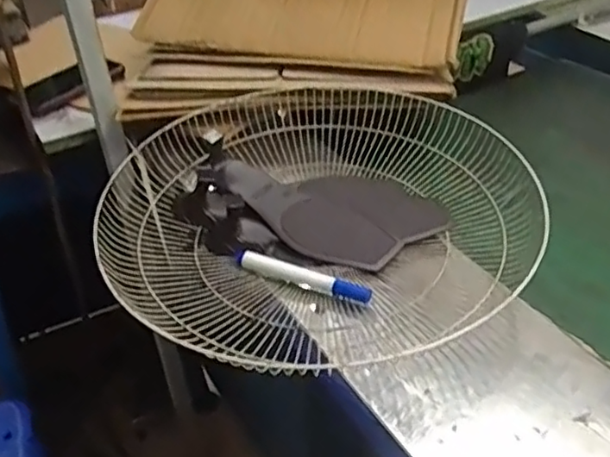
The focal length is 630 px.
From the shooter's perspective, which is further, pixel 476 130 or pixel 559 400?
pixel 476 130

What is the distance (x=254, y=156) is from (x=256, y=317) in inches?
9.88

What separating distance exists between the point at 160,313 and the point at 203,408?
3.221ft

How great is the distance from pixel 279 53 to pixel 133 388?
33.34 inches

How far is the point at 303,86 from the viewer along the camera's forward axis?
814 mm

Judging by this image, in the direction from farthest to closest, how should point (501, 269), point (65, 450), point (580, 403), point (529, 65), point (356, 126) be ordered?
point (65, 450) → point (529, 65) → point (356, 126) → point (501, 269) → point (580, 403)

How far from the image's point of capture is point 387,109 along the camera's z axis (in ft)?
2.531

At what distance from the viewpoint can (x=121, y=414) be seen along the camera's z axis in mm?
1388

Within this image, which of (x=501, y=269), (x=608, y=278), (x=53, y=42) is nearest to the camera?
(x=501, y=269)

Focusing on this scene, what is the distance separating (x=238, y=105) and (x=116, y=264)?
0.908ft

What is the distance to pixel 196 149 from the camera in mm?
782

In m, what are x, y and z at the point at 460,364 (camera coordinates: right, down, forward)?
(0.135, 0.118, 0.549)

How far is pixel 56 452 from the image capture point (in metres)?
1.338

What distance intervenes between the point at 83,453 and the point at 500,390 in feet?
3.603

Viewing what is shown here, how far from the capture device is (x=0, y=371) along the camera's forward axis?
158.9 cm

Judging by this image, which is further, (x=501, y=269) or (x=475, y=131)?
(x=475, y=131)

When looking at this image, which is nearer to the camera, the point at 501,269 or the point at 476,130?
the point at 501,269

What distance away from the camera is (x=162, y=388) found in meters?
1.414

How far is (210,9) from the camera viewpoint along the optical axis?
89.4cm

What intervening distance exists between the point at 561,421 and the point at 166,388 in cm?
104.1

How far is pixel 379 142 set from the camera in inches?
30.46

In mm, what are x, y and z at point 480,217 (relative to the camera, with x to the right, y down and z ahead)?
(185, -11, 666)

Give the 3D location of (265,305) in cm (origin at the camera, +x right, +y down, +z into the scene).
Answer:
(-3.8, 7.4, 60.8)
